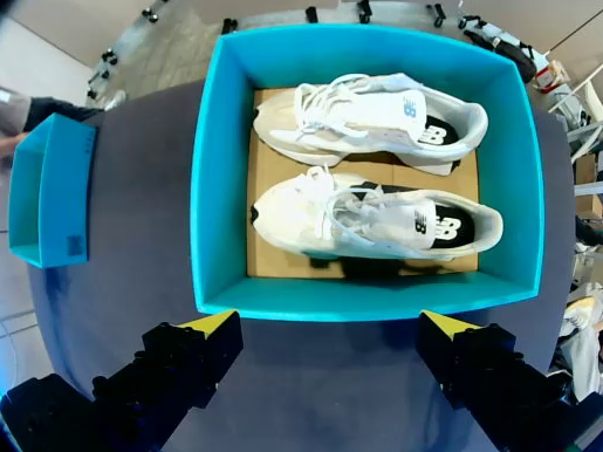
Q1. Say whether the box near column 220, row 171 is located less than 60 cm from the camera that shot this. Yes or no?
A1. yes

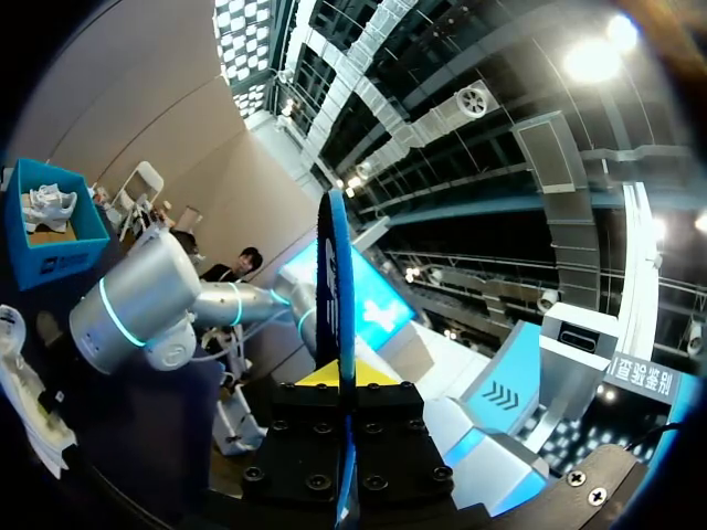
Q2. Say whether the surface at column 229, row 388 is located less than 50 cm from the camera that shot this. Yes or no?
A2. no

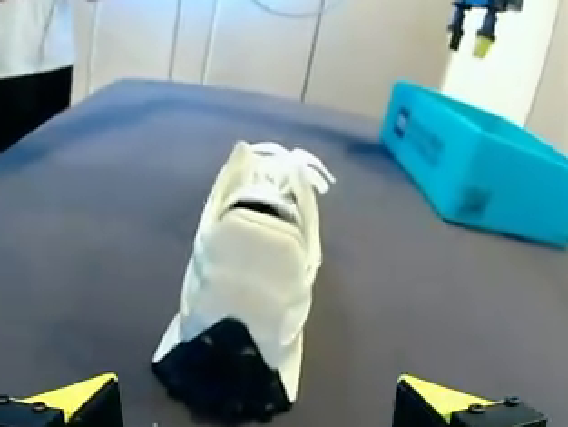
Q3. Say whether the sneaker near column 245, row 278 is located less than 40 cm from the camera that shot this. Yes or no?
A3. yes

